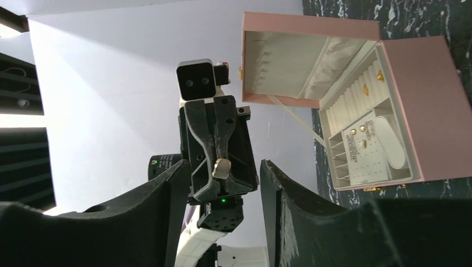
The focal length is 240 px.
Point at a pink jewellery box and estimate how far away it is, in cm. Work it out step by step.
Pixel: (368, 83)
Opposite edges: (351, 189), (362, 20)
Span in the image = √((362 − 351)² + (189 − 20)²) = 169 px
Physical span ≈ 25.1 cm
Distance from the camera = focal length × physical span ÷ span in the image = 240 × 25.1 ÷ 169 = 35.6 cm
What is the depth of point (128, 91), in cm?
86.0
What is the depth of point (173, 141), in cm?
87.2
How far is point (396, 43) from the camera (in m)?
0.292
